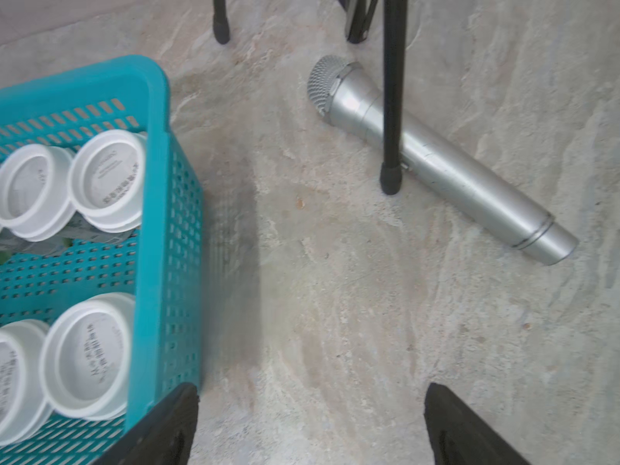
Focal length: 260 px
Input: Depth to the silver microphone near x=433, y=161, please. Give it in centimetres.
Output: 20.1 cm
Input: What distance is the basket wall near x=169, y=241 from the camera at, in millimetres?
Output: 148 mm
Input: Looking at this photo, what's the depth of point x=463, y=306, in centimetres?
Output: 19.9 cm
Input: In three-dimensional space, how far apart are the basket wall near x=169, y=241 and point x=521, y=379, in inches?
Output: 9.9 in
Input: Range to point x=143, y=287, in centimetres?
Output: 13.8 cm
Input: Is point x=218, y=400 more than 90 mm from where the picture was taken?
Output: yes
